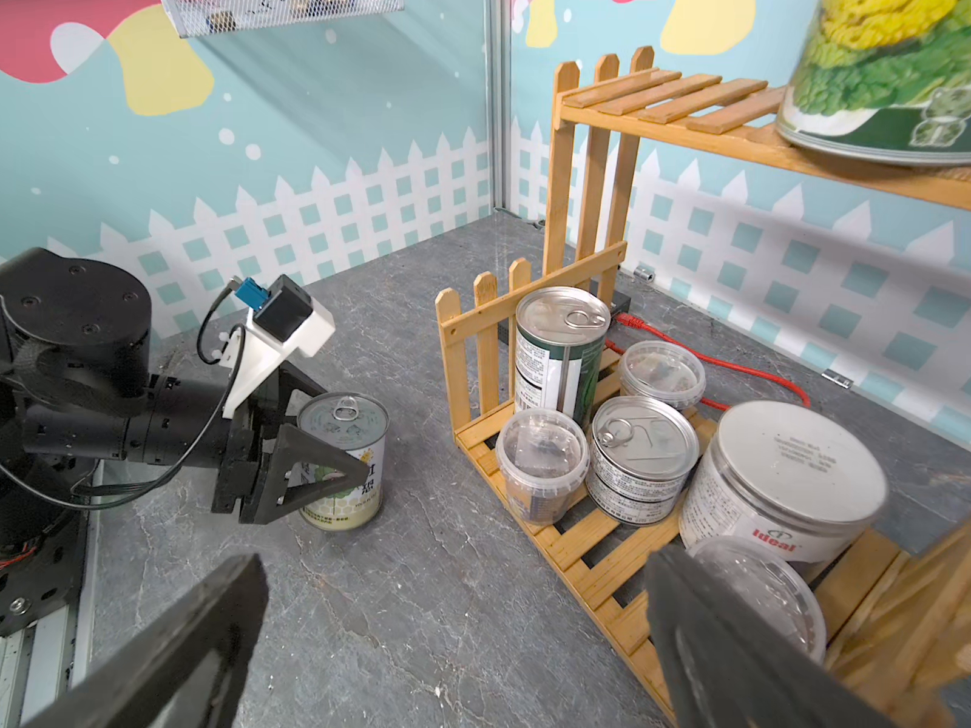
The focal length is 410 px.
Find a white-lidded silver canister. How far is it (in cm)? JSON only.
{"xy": [642, 435], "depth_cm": 32.0}
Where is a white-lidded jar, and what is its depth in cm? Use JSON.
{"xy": [663, 372], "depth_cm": 36.7}
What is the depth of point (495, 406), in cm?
42.8
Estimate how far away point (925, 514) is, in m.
0.337
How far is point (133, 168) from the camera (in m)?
0.547
